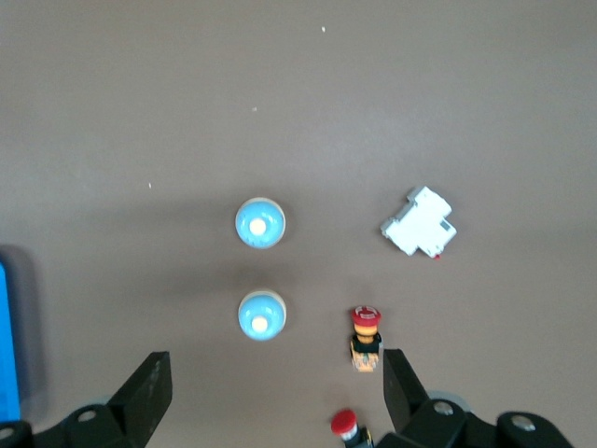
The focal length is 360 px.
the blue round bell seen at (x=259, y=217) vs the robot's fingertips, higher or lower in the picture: higher
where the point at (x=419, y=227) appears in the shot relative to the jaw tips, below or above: above
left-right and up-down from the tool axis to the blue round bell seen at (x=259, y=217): left 36 mm; up 38 mm
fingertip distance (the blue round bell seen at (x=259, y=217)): 283 mm
